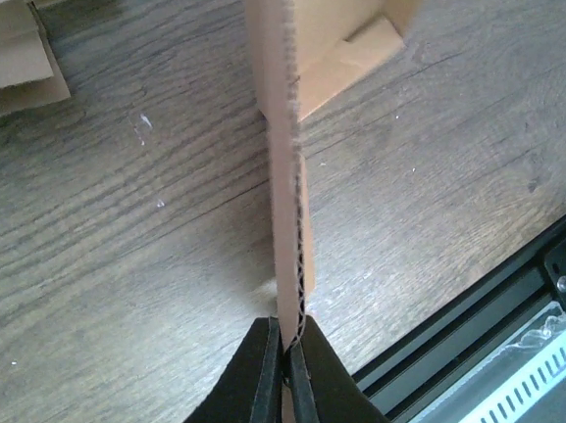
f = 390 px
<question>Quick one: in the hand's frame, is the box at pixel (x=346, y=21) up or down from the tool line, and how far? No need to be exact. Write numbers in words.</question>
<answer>up seven centimetres</answer>
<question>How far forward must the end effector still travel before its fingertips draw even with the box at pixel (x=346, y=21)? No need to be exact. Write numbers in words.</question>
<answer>twenty-six centimetres</answer>
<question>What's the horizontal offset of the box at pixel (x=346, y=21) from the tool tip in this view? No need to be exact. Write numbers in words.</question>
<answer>right five centimetres</answer>
